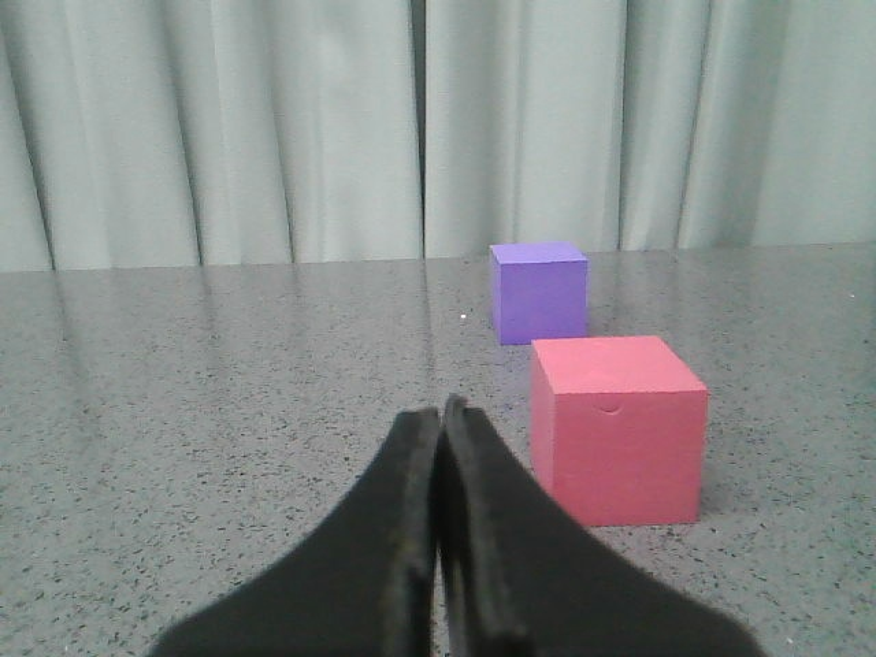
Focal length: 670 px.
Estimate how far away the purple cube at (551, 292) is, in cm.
45.9
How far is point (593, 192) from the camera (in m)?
0.710
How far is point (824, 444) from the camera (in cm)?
33.1
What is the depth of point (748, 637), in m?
0.058
